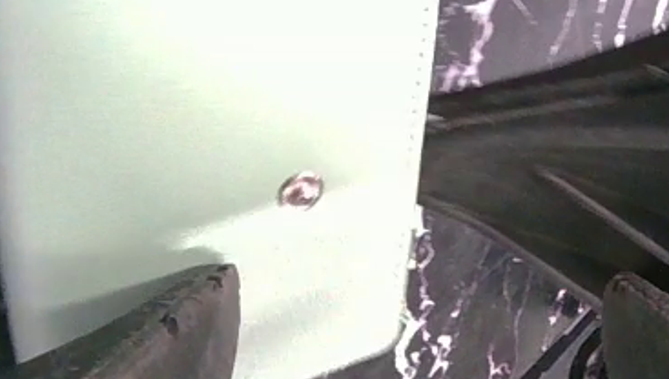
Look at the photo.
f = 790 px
Question: What distance separates the surface at (338,150) from the camera? Answer in a sentence.
Answer: The camera depth at the surface at (338,150) is 6.0 inches.

Question: Depth estimate for the surface at (547,254), please. Answer in a sentence.
Answer: The z-distance from the camera to the surface at (547,254) is 7.2 inches.

Question: For my depth test, please say which of the surface at (436,285) and the surface at (467,70) is the farther object. Answer in a sentence.
Answer: Between the surface at (436,285) and the surface at (467,70), the greater distance from the camera belongs to the surface at (436,285).

Question: How far does the surface at (525,321) lie from the point of view of this shot? Answer in a sentence.
Answer: The distance between the lens and the surface at (525,321) is 14.7 inches.

Question: The surface at (61,203): more than 3 inches from the lens or not?
Answer: yes

Question: How far away does the surface at (230,62) sit from the point where this was shot? Answer in a sentence.
Answer: In this image, the depth of the surface at (230,62) is roughly 5.2 inches.

Question: Checking: how far is the surface at (436,285) from the surface at (61,203)? Answer in a sentence.
Answer: The straight-line distance between the surface at (436,285) and the surface at (61,203) is 6.8 inches.

